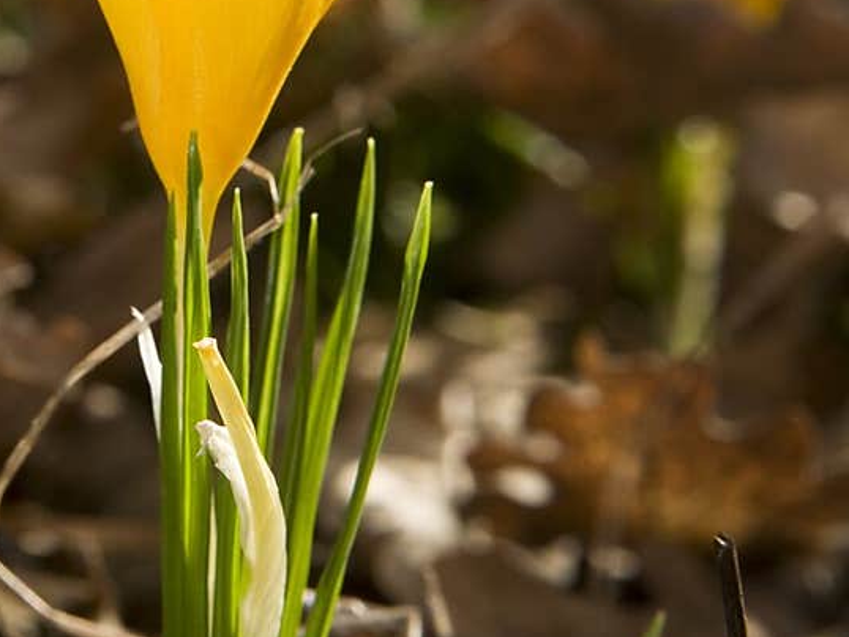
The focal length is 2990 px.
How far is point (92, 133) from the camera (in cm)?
42.0
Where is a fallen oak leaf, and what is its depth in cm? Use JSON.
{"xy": [650, 459], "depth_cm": 36.5}
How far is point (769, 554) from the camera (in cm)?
38.3
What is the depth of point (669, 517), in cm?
37.1
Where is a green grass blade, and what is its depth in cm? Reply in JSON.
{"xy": [332, 573], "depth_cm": 24.9}
